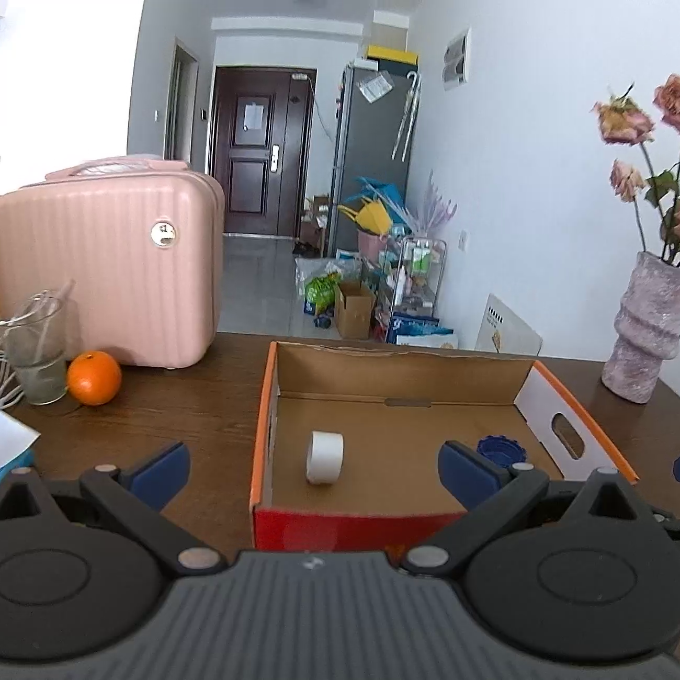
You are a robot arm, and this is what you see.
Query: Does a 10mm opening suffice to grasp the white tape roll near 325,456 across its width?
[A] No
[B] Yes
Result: A
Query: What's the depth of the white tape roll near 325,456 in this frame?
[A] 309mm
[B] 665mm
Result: A
